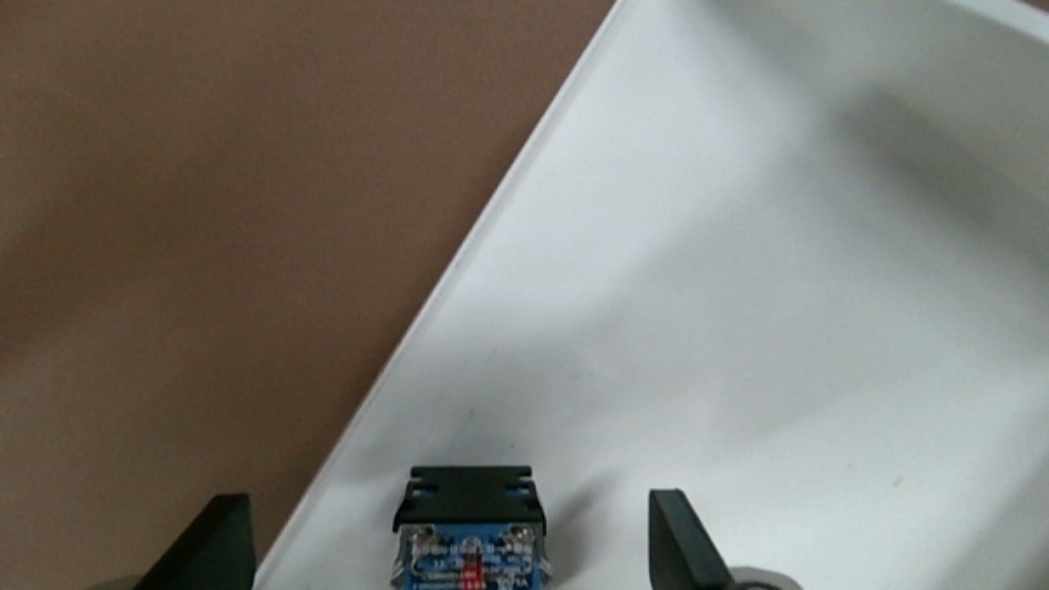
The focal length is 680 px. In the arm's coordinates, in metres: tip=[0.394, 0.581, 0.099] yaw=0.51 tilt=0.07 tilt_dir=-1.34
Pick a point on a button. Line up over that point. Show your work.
Button: pixel (468, 571)
Going straight down, the gripper lands at: (450, 503)
Error right in the picture ≈ 0.005 m
Error up in the picture ≈ -0.013 m
Picture right, in the arm's axes = (cos(yaw), sin(yaw)) = (cos(0.51), sin(0.51)) = (0.873, 0.488)
Picture up, in the arm's axes = (-sin(yaw), cos(yaw)) = (-0.488, 0.873)
Move = error right × picture right + error up × picture up = 0.005 × (0.873, 0.488) + (-0.013) × (-0.488, 0.873) = (0.011, -0.009) m
Goal = tip + move = (0.394, 0.581) + (0.011, -0.009) = (0.405, 0.572) m
Distance to move = √(0.011² + (-0.009)²) = 0.014 m
Lined up before moving (within 0.02 m)? 0.014 < 0.02, so yes
